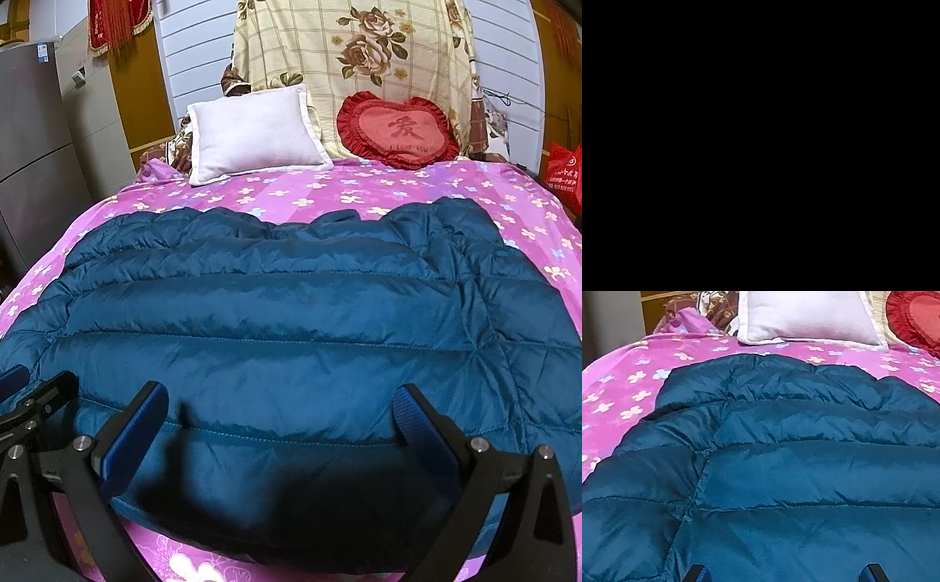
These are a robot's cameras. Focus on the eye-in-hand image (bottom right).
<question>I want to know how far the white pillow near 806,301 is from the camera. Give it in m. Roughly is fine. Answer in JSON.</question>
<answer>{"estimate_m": 0.76}</answer>
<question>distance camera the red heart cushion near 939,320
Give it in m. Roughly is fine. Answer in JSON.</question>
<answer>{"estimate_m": 0.84}</answer>
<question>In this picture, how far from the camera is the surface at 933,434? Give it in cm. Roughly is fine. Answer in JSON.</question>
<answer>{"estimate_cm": 18}</answer>
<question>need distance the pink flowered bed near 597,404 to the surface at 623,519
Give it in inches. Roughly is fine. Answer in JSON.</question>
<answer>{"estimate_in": 17}</answer>
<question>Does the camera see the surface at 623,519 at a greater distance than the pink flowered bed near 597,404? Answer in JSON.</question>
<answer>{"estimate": false}</answer>
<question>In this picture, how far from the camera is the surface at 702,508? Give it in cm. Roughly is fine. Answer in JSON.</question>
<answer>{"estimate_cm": 18}</answer>
